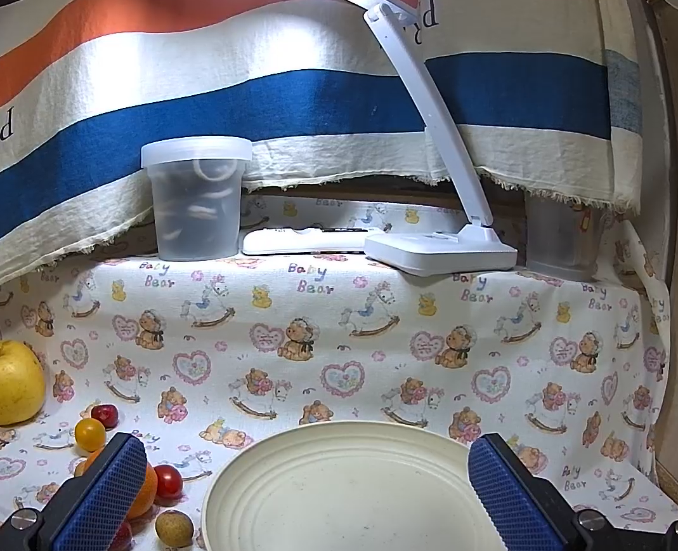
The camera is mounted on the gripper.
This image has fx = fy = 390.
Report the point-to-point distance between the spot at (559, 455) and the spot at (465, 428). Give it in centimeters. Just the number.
9.4

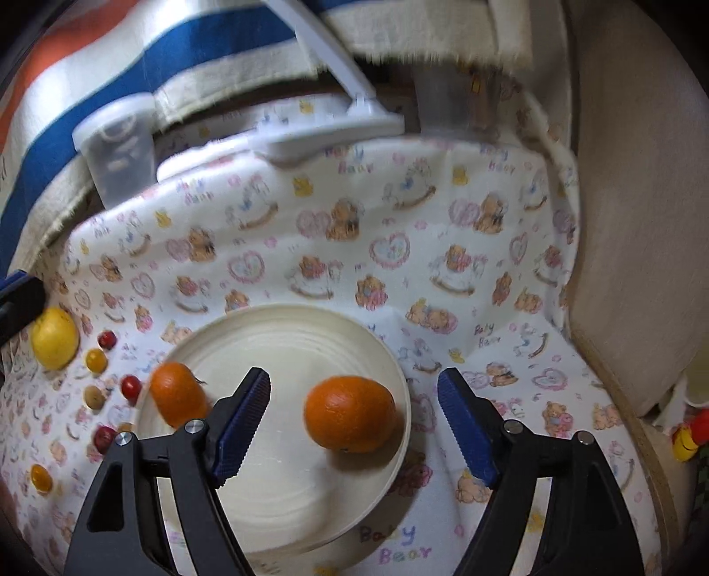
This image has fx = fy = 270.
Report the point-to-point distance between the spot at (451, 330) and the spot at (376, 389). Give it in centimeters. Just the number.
13.7

